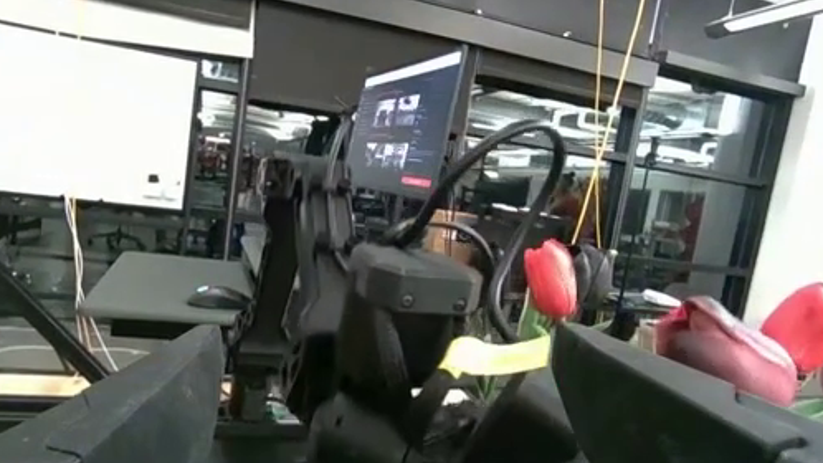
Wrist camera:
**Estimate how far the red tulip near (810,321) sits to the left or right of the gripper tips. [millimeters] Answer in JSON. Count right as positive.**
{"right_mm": 223}

